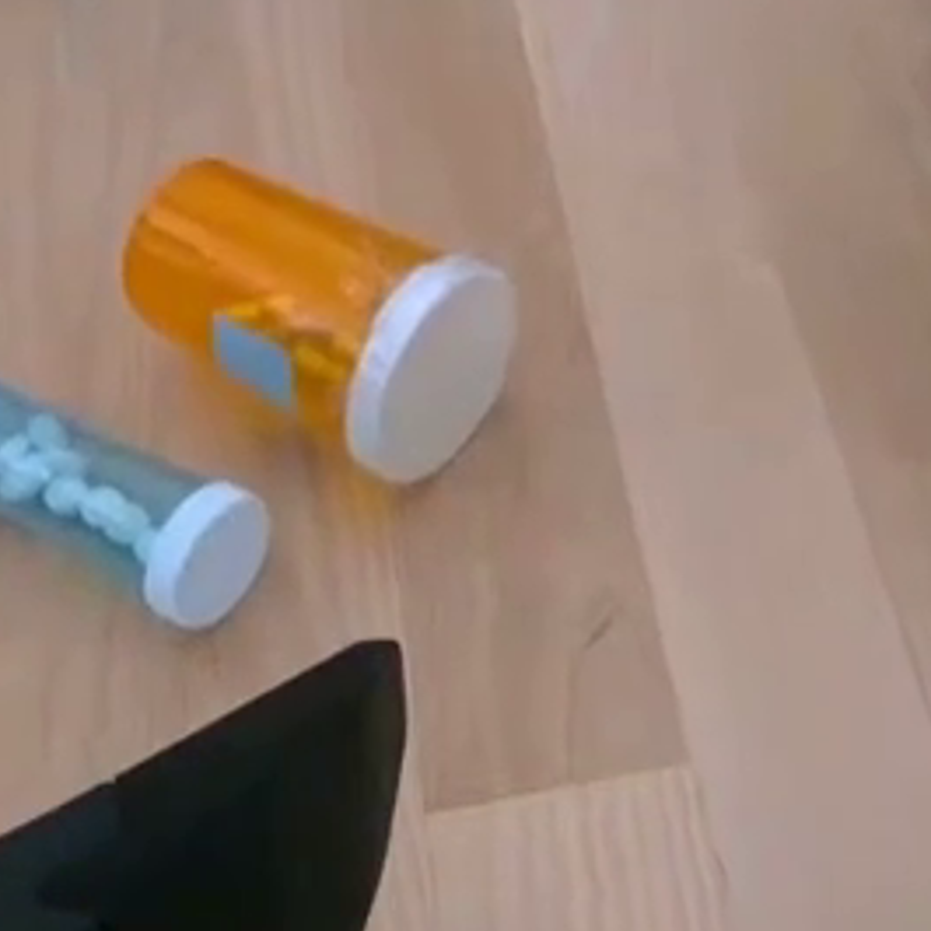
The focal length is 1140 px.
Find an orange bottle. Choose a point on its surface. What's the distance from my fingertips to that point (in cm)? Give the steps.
Where the fingertips would meet: pixel (733, 683), depth ≈ 10.9 cm
Orange bottle: pixel (323, 309), depth ≈ 20.3 cm
Ahead = object depth − fingertip depth = 20.3 − 10.9 = 9.4 cm
Right of the fingertips ≈ -6.4 cm
Down from the fingertips ≈ -5.1 cm
Total distance = √(ahead² + right² + down²) = √(9.4² + (-6.4)² + (-5.1)²) = 12.5 cm
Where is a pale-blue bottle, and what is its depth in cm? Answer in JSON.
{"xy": [99, 498], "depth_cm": 20.3}
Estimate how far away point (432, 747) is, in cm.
20.3
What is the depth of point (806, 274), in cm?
26.6
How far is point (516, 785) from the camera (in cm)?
20.0
